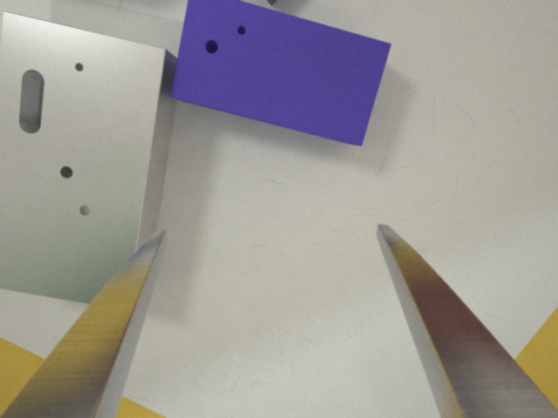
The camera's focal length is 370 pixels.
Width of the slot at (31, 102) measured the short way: 1.2 centimeters
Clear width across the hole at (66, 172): 0.7 centimeters
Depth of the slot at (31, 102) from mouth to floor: 1.8 centimeters
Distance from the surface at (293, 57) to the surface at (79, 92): 12.7 centimeters
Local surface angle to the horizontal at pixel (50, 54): 0 degrees
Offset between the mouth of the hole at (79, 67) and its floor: 0.6 centimeters
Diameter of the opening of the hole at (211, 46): 0.8 centimeters
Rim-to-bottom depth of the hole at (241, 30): 0.6 centimeters
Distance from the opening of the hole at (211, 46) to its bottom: 1.1 centimeters
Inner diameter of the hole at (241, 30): 0.5 centimeters
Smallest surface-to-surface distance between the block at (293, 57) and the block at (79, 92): 0.4 centimeters
